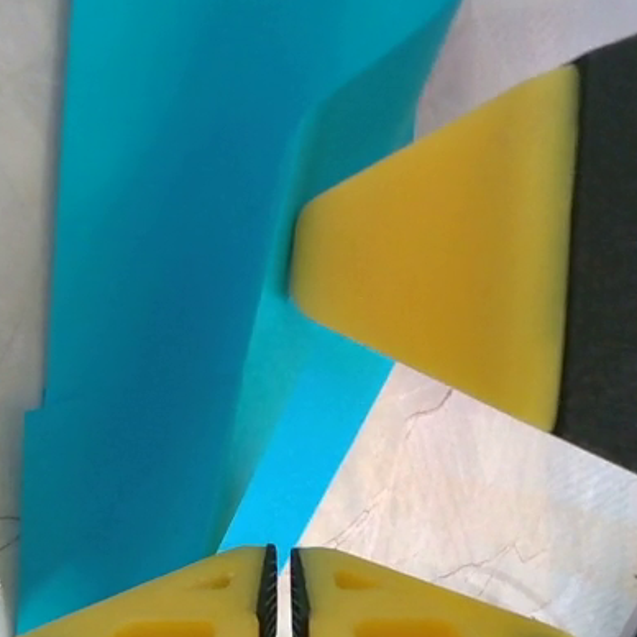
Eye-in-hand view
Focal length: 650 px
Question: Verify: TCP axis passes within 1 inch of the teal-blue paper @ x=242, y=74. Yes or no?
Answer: no

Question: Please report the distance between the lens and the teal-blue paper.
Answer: Somewhere near 4.6 inches.

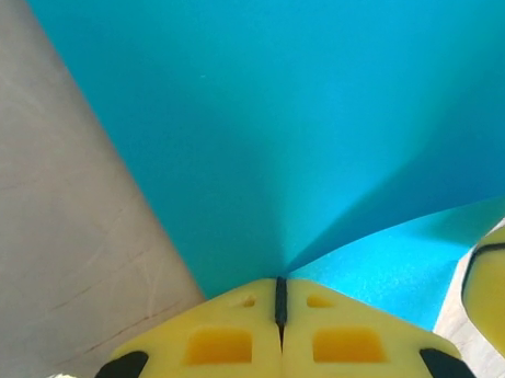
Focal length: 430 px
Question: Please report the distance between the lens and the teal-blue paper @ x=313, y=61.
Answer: Somewhere near 3.1 inches.

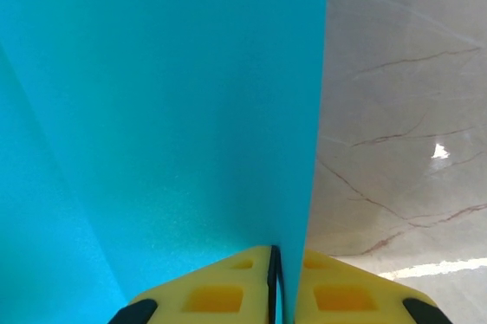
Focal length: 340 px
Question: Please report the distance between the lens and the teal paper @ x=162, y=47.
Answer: Somewhere near 3.1 inches.

